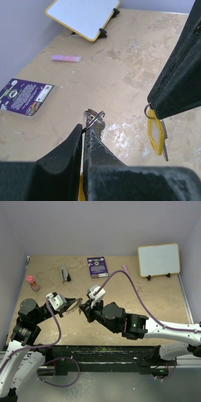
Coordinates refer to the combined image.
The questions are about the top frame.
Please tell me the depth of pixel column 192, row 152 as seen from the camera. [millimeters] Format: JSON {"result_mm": 404}
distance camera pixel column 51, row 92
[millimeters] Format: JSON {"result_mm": 605}
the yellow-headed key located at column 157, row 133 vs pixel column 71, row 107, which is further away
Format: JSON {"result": "pixel column 71, row 107"}
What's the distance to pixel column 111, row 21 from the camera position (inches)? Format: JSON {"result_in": 30.6}
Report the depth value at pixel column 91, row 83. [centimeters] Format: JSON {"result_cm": 59.1}
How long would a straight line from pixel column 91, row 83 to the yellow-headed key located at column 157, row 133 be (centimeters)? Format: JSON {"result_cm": 47.4}
